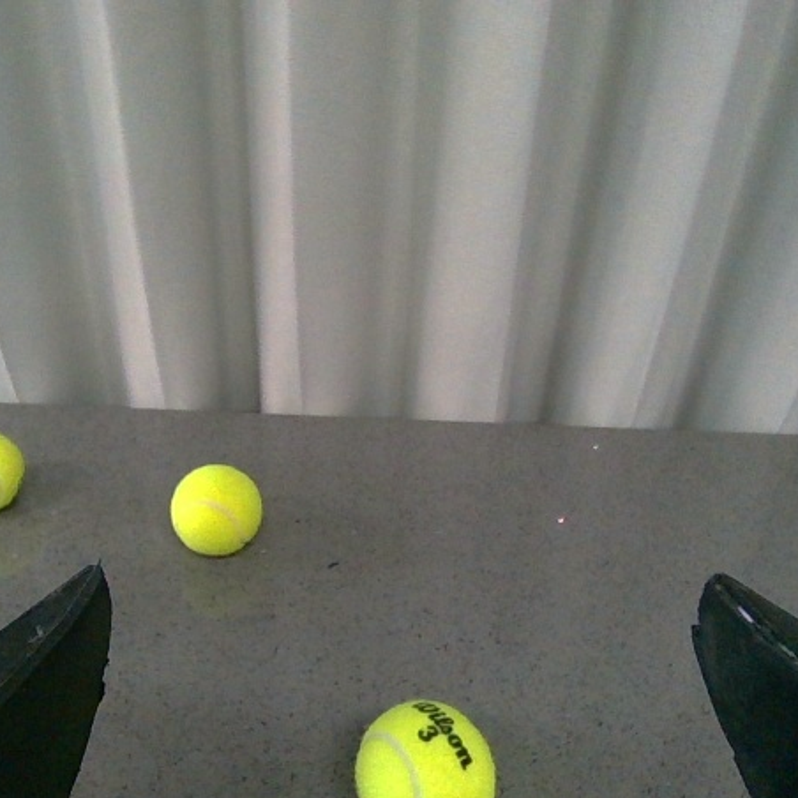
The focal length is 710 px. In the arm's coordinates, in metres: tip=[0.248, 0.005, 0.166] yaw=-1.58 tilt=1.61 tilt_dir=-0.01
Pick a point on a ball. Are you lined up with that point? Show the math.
Ball: pixel (424, 772)
Going straight down, the gripper lands: below the picture
Offset right in the picture ~ 0.028 m
Offset up in the picture ~ 0.129 m
Picture right, in the arm's axes = (cos(yaw), sin(yaw)) = (cos(-1.58), sin(-1.58)) = (-0.009, -1.000)
Picture up, in the arm's axes = (-sin(yaw), cos(yaw)) = (1.000, -0.009)
Move = offset right * picture right + offset up * picture up = 0.028 * (-0.009, -1.000) + 0.129 * (1.000, -0.009) = (0.129, -0.029) m
New position = tip + move = (0.248, 0.005) + (0.129, -0.029) = (0.377, -0.024) m
Distance to move = sqrt(0.129**2 + (-0.029)**2) = 0.132 m
Lined up (within 0.02 m)? 0.132 >= 0.02, so no
